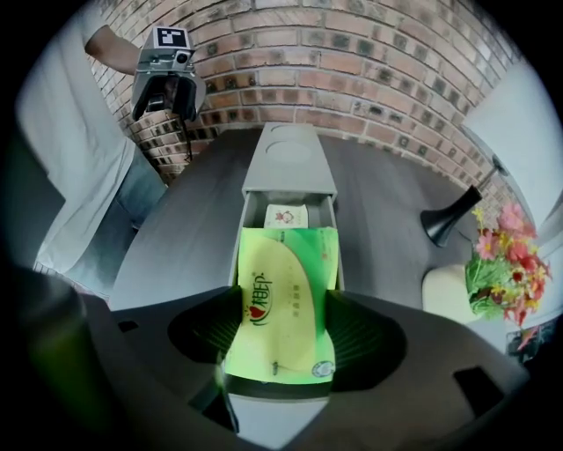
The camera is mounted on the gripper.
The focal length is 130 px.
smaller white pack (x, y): (286, 217)
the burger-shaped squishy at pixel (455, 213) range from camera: burger-shaped squishy not visible
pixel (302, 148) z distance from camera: 0.17 m
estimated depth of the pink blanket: pink blanket not visible
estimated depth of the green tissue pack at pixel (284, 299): 0.09 m
